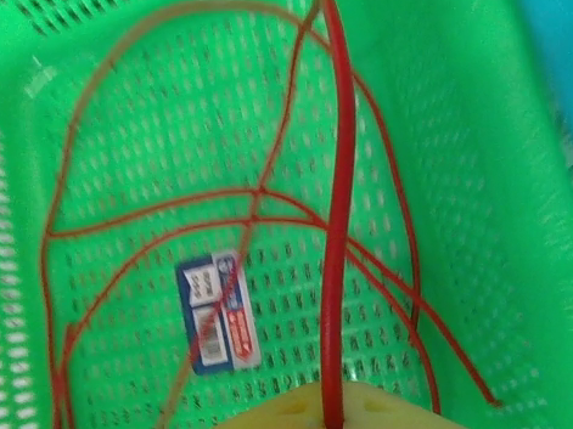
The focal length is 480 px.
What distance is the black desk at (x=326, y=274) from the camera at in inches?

I can't find the black desk in this picture.

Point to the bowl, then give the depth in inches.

I can't find the bowl in this picture.

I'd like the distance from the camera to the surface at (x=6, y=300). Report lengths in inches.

Maybe 10in.

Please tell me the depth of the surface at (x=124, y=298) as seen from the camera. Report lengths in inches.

Roughly 10in from the viewpoint.

